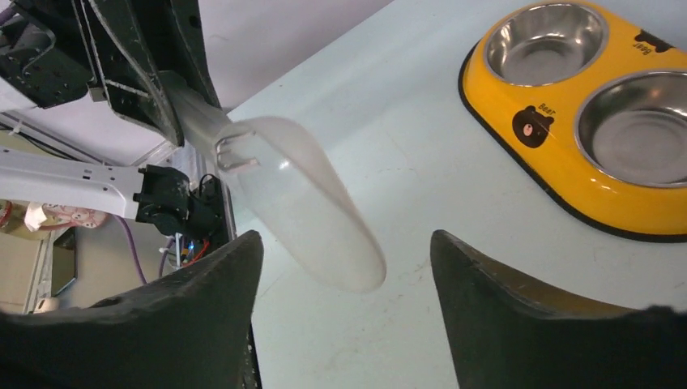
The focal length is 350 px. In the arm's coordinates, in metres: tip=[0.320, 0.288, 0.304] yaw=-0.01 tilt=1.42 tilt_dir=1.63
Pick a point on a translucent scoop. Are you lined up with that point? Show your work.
Translucent scoop: at (263, 149)
Where the gripper would land if lowered straight down: (344, 236)
Error right in the picture: about -0.033 m
Error up in the picture: about 0.044 m
Picture right, in the arm's axes = (cos(yaw), sin(yaw)) = (cos(-0.01), sin(-0.01)) = (1.000, -0.010)
Picture up, in the arm's axes = (-sin(yaw), cos(yaw)) = (0.010, 1.000)
Move = error right * picture right + error up * picture up = -0.033 * (1.000, -0.010) + 0.044 * (0.010, 1.000) = (-0.033, 0.044) m
Target = tip + move = (0.320, 0.288) + (-0.033, 0.044) = (0.287, 0.332) m
Distance to move = sqrt((-0.033)^2 + 0.044^2) = 0.055 m
Lined up (within 0.02 m)? 0.055 >= 0.02, so no
